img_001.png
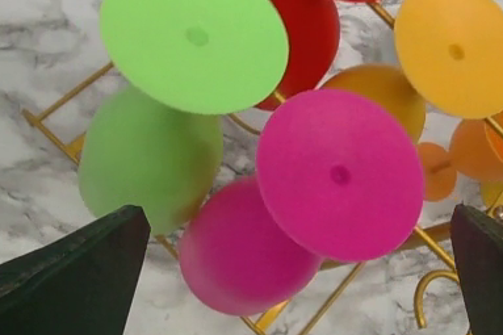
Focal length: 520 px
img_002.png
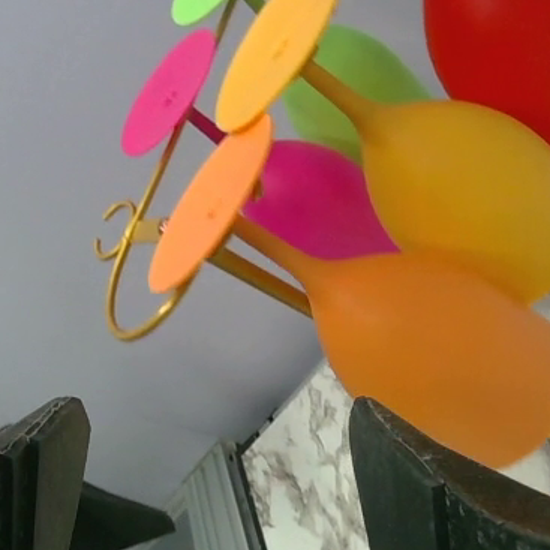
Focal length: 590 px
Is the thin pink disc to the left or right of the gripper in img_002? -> left
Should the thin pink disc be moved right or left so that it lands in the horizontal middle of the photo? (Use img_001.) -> left
